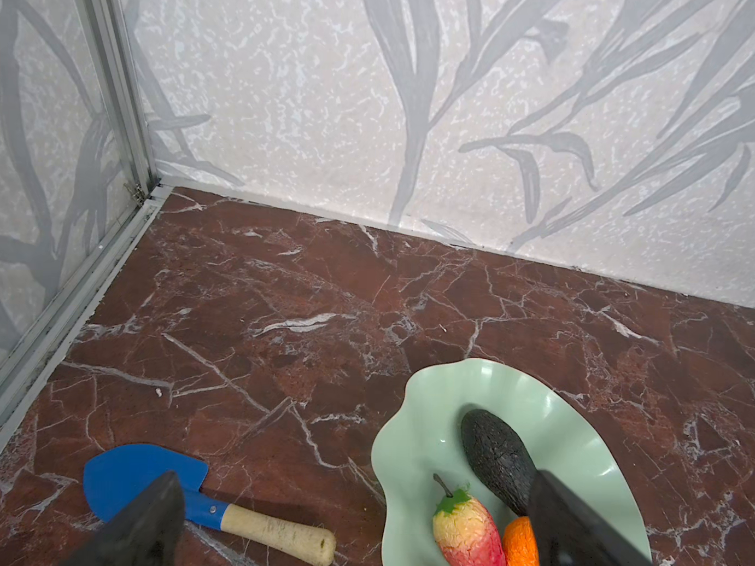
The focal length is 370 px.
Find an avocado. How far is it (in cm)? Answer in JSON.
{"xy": [494, 449], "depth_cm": 32.8}
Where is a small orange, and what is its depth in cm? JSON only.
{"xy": [519, 542], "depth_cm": 29.0}
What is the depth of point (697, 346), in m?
0.54
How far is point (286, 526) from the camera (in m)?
0.28
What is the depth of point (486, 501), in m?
0.34
